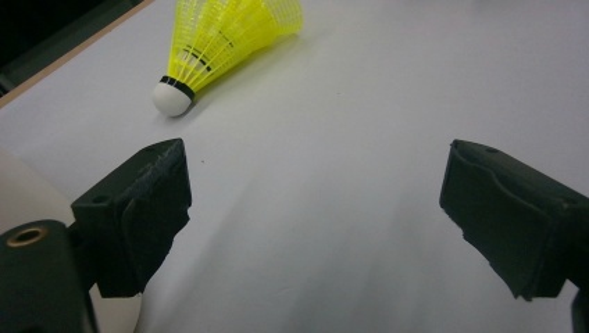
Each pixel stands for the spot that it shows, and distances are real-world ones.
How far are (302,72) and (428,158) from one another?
0.391ft

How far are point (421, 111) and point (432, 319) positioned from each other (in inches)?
4.44

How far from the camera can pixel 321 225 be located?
14.6cm

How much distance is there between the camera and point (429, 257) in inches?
4.90

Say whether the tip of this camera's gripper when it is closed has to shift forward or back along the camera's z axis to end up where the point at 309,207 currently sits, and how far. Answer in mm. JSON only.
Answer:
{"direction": "forward", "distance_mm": 42}

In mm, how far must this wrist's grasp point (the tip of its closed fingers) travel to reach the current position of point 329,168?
55

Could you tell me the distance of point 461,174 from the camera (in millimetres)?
86

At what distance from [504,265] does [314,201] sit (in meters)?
0.09

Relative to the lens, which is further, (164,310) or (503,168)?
(164,310)

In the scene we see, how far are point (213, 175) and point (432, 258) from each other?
12.7cm

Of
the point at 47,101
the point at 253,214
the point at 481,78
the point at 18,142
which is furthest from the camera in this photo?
the point at 47,101

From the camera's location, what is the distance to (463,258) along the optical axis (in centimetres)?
12.1

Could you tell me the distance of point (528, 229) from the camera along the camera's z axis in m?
0.07

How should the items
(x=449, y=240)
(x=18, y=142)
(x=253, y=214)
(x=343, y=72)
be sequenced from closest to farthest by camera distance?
(x=449, y=240), (x=253, y=214), (x=343, y=72), (x=18, y=142)

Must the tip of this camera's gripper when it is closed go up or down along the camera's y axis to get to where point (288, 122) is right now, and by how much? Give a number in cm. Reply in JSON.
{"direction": "up", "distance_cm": 3.1}

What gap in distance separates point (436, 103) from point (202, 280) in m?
0.16

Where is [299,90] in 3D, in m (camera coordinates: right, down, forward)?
(0.004, -0.054, 0.216)

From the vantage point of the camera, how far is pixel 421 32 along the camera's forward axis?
225 millimetres

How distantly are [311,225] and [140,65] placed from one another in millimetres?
266

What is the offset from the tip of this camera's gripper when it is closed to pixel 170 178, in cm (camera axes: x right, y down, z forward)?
(-4.6, 0.1, -2.4)

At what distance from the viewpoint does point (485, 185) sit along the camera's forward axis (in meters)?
0.08

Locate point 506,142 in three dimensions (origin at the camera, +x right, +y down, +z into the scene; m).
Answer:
(0.106, -0.012, 0.150)

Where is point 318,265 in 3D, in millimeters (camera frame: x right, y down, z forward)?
(11, 44, 134)

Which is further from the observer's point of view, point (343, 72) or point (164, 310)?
point (343, 72)

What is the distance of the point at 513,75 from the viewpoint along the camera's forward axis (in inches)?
6.95

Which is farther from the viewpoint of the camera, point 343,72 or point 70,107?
point 70,107

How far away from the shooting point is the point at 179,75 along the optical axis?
21.8cm
